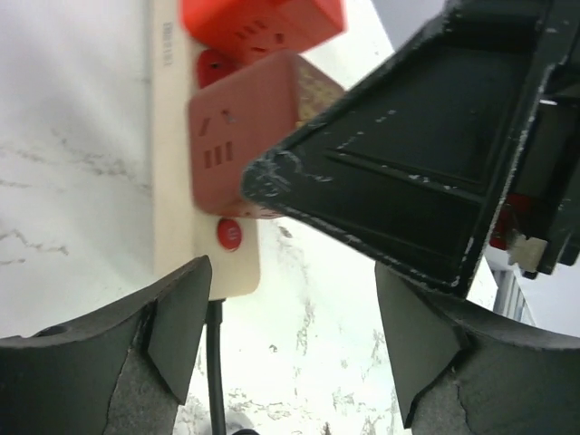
[request] Which is nearer in depth, the spot at (408, 195) or the cream socket strip near (168, 163)?
[reply] spot at (408, 195)
[request] In terms of depth, which comes first from the camera: the spot at (518, 259) or the spot at (224, 67)?
[reply] spot at (518, 259)
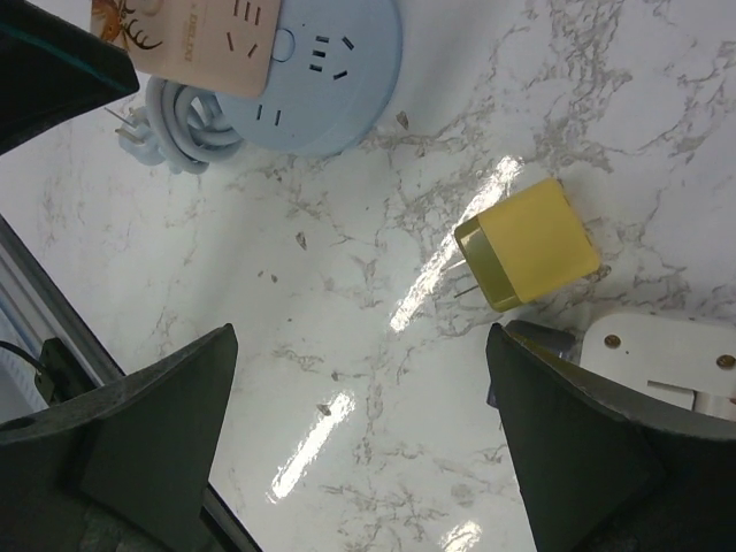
[request] Which is nearer in depth, the spot at (230, 83) or the spot at (714, 307)?
[reply] spot at (714, 307)
[request] In terms of depth, which comes first from the camera: the spot at (45, 205) or the yellow charger near (529, 244)?
[reply] yellow charger near (529, 244)
